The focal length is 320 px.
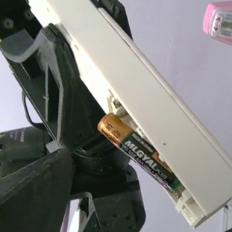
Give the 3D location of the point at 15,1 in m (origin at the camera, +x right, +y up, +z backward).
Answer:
(-0.079, 0.091, -0.275)

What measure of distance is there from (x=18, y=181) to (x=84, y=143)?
0.318ft

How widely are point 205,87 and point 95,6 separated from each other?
1.950 ft

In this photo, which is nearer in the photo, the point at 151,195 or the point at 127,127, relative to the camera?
the point at 127,127

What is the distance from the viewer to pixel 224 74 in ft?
2.312

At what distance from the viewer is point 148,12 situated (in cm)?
68.1

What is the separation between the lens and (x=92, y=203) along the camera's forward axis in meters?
0.308

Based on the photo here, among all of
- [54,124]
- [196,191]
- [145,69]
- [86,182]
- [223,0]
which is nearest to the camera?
[196,191]

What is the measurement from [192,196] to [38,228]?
2.16 inches

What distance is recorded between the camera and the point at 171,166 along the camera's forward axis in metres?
0.114

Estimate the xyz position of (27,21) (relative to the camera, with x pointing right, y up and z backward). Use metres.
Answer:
(-0.071, 0.078, -0.281)

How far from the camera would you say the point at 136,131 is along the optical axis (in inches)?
5.20

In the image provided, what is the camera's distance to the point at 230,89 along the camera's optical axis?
27.93 inches

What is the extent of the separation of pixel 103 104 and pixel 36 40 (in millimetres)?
51

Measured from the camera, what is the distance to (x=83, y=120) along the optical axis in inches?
7.47

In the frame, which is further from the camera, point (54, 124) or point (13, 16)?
point (13, 16)

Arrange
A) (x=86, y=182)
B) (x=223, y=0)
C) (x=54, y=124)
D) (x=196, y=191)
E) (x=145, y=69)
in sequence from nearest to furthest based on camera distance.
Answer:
(x=196, y=191) < (x=145, y=69) < (x=54, y=124) < (x=86, y=182) < (x=223, y=0)

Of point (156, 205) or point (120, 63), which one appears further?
point (156, 205)

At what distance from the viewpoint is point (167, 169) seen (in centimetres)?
12.6

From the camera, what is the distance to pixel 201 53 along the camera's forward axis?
69.6 cm

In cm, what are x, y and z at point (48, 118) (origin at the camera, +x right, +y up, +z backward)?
(-4.1, -0.2, -20.9)

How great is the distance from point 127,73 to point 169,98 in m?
0.020

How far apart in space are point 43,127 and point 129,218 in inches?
4.72
